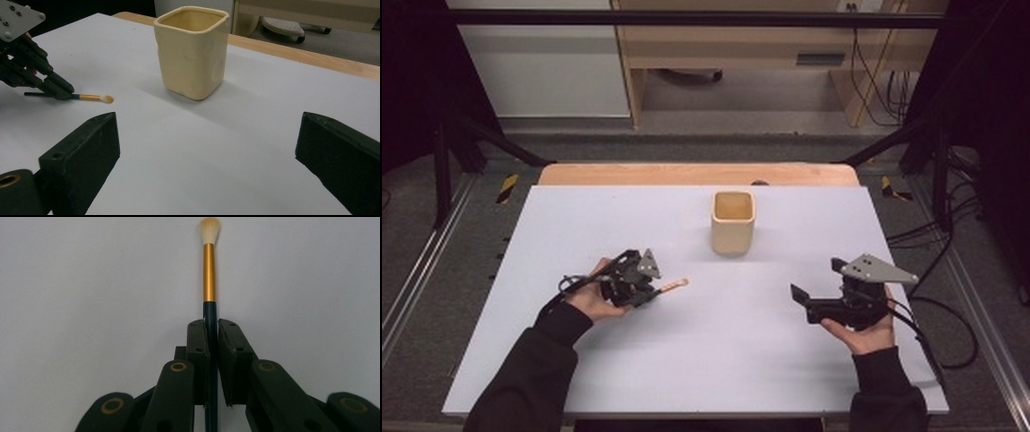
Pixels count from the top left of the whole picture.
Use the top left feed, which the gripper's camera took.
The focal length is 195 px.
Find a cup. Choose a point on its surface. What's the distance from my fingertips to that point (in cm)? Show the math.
Where the fingertips would meet: pixel (204, 122), depth: about 11.2 cm
Cup: pixel (192, 51), depth: about 23.2 cm
Forward = object depth - fingertip depth = 23.2 - 11.2 = 12.0 cm
Right of the fingertips: about -0.5 cm
Down from the fingertips: about -7.6 cm
Total distance = sqrt(forward^2 + right^2 + down^2) = sqrt(12.0^2 + (-0.5)^2 + (-7.6)^2) = 14.2 cm
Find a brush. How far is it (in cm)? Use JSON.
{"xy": [91, 97], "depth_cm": 30.9}
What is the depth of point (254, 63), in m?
0.367
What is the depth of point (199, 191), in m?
0.198
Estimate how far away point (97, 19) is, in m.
0.578
